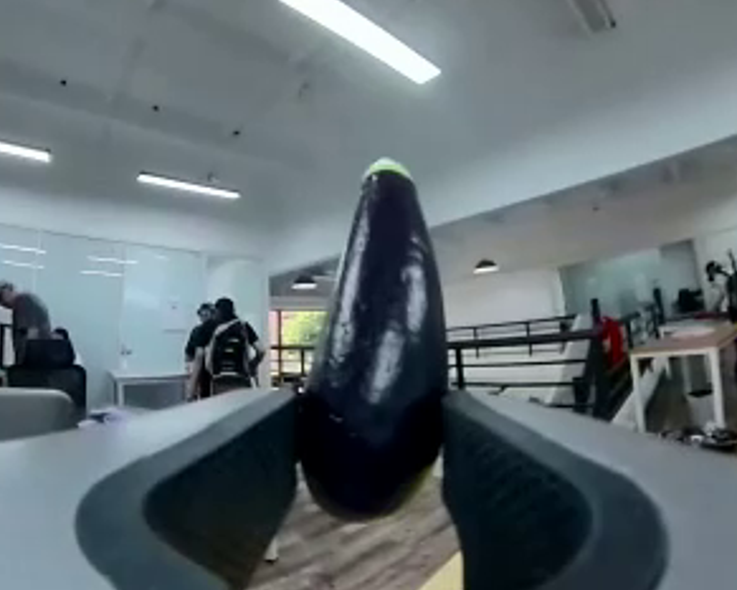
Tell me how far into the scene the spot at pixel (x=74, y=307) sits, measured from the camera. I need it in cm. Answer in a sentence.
From the viewpoint of this photo, the spot at pixel (x=74, y=307) is 438.5 cm away.
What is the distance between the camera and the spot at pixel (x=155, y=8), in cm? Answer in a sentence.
The depth of the spot at pixel (x=155, y=8) is 244.1 cm.
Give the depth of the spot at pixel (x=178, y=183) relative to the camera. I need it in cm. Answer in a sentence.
The range from the camera to the spot at pixel (x=178, y=183) is 415.6 cm.
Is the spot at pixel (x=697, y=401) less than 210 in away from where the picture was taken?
yes
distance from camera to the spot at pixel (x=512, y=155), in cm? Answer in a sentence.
From the lens, the spot at pixel (x=512, y=155) is about 333.9 cm away.
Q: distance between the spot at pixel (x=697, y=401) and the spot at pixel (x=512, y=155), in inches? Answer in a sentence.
Measured in 3D, the distance from the spot at pixel (x=697, y=401) to the spot at pixel (x=512, y=155) is 113.5 in.
